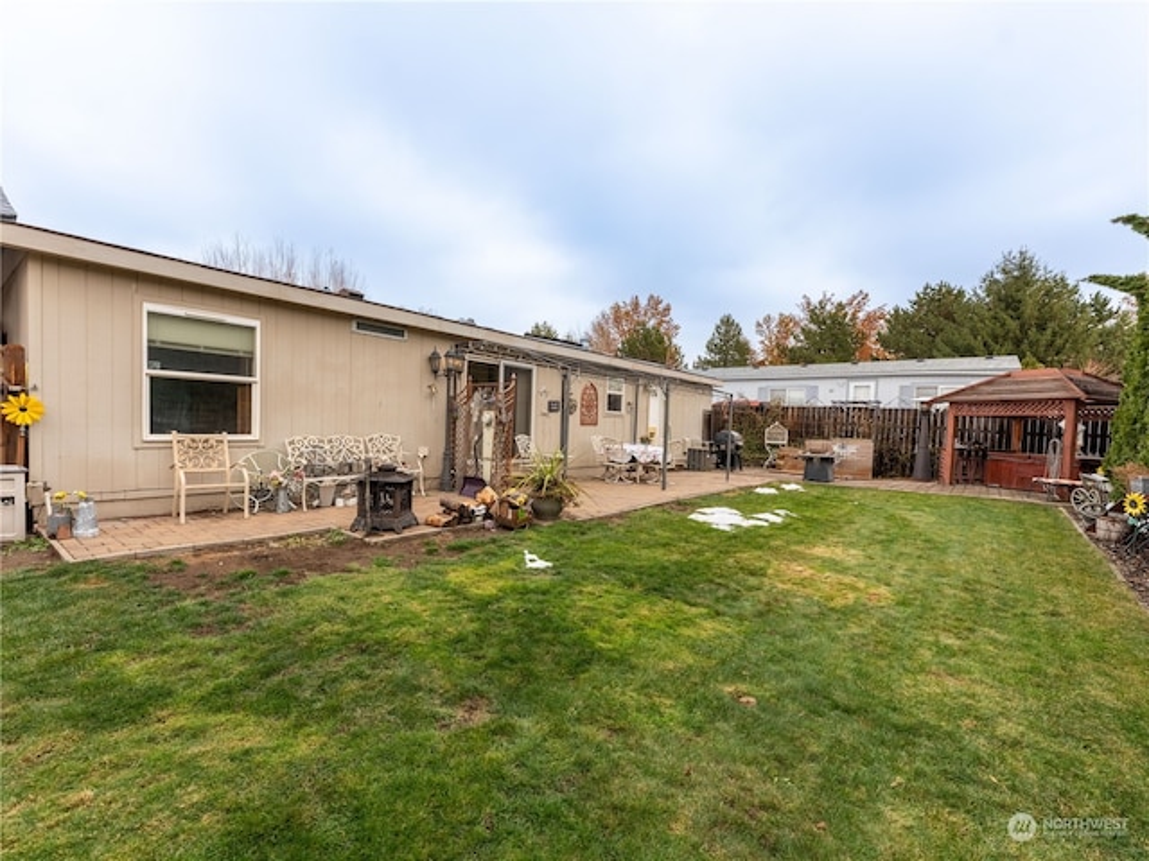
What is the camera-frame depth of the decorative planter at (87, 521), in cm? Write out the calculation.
Edges: (85, 499), (85, 538)
Real size across the view ≈ 32.9 cm
Apparent size = 538 - 499 = 39 px
Focal length ≈ 550 px
Depth = focal length · real size / apparent size = 550 · 32.9 / 39 = 464.0 cm
